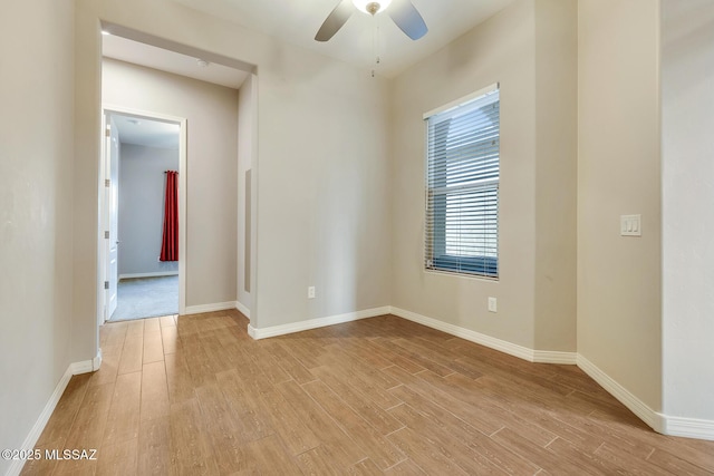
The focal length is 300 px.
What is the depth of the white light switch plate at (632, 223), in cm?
176.0
